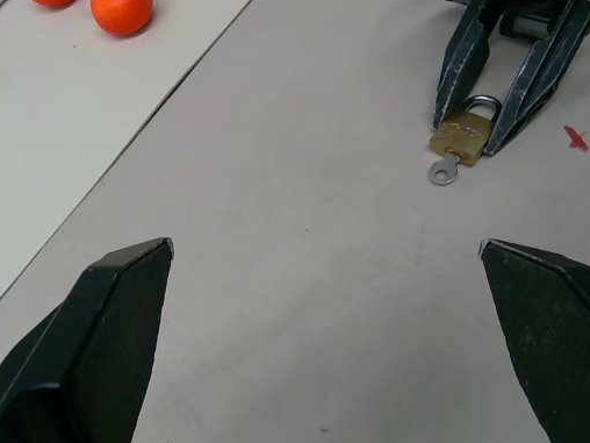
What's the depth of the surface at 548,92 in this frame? approximately 21.7cm
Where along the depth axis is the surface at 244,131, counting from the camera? approximately 25.9cm
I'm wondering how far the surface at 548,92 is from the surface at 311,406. approximately 18.0cm
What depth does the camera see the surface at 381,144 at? approximately 23.6cm
